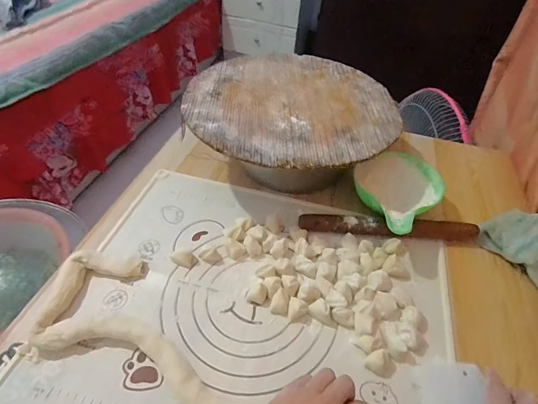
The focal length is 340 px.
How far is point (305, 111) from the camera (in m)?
0.58
